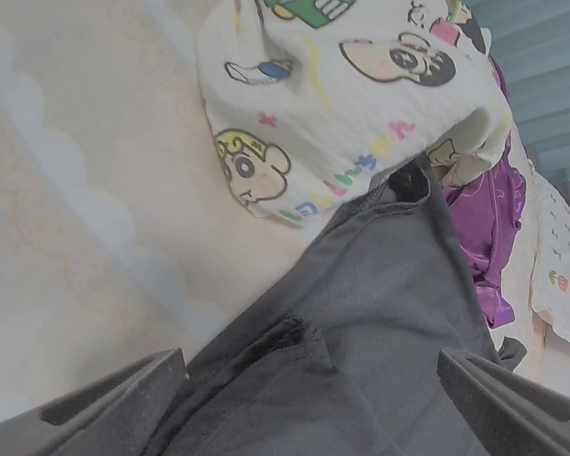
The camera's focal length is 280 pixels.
[request] Distance between pixel (367,454) and pixel (306,371) please
[millimetres]
[reply] 95 millimetres
[request] Give me the range from the camera to pixel (191,196). [millimetres]
[reply] 117 millimetres
[request] Range to pixel (85,319)? [millimetres]
[reply] 87 millimetres
[request] Distance between pixel (399,46) and pixel (365,154) please
[millimetres]
[reply] 47 millimetres
[request] For pixel (306,371) and pixel (399,46), how much farther from the camera is the first? [millimetres]
[reply] 33 millimetres
[request] Estimate, in the real 3D scene, the distance from pixel (191,196) to pixel (386,382). [millimetres]
[reply] 170 millimetres
[request] Is the camera more than 91 millimetres away from pixel (386,382)?
[reply] yes
